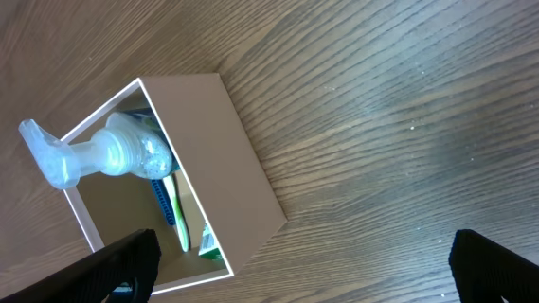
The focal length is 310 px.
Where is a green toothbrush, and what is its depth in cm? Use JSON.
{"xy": [184, 229], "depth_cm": 41.1}
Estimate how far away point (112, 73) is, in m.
0.42
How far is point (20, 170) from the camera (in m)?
0.59
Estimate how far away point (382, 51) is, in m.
0.27
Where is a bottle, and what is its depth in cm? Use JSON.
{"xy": [125, 150], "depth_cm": 25.5}
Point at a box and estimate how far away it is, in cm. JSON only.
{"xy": [224, 179], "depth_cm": 29.0}
